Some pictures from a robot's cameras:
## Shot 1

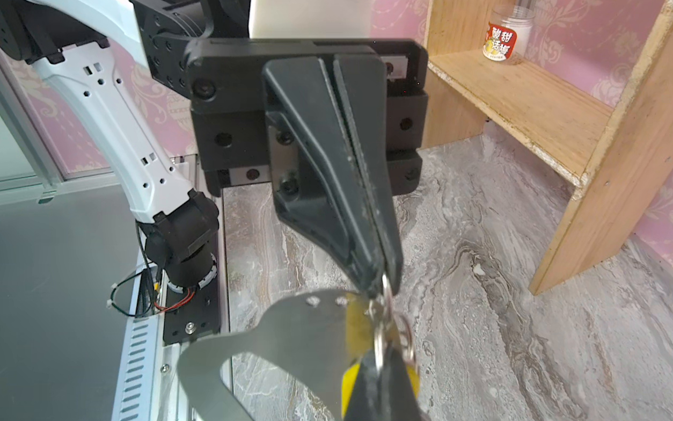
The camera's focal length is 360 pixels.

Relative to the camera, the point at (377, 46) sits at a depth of 153 millimetres.
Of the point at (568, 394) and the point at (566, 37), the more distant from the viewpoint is the point at (566, 37).
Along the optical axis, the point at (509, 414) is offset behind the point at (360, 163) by 343 millimetres.
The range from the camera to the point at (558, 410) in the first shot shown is 450 millimetres.
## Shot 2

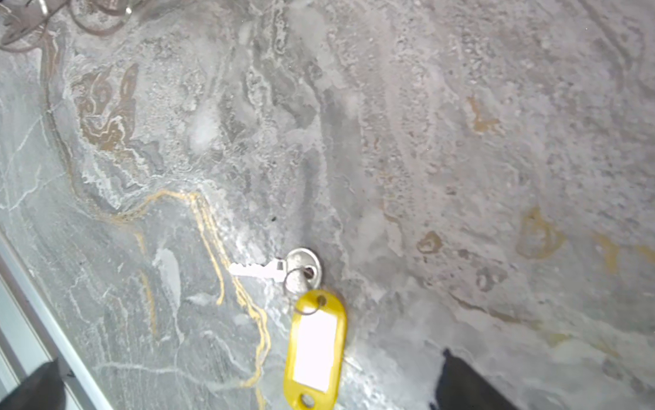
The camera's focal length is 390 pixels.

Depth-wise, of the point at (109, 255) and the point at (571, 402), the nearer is the point at (571, 402).
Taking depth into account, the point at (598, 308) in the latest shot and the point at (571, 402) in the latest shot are 30 millimetres apart.
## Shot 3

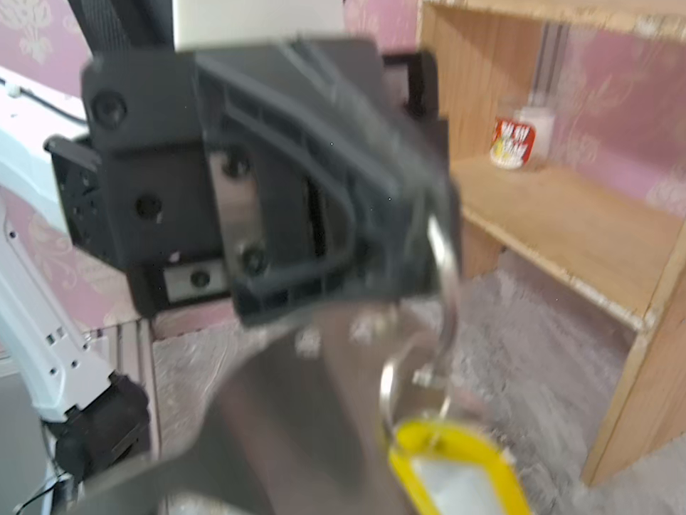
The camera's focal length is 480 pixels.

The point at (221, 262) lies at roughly 144 millimetres from the camera.
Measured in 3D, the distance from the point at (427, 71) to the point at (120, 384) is 445 millimetres.
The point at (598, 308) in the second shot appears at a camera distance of 153 millimetres.
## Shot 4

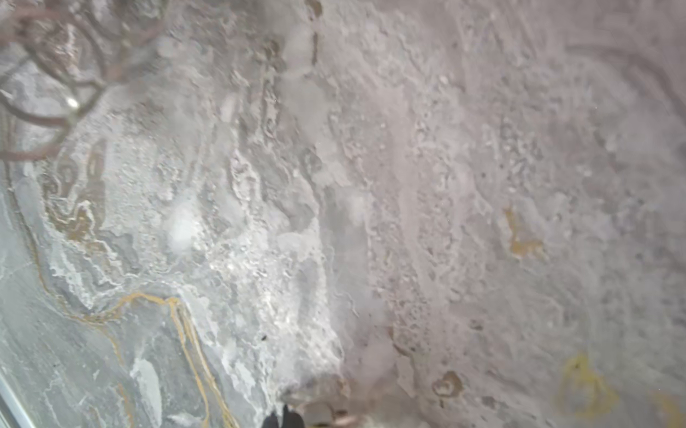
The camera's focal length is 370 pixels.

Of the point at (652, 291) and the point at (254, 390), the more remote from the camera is the point at (254, 390).
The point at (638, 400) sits 110 millimetres from the camera.
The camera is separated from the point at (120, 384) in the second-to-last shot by 477 millimetres.
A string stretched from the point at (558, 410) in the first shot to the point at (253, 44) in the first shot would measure 528 millimetres.
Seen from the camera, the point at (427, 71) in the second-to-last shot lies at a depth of 156 millimetres.
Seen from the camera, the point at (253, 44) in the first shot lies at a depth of 135 millimetres.
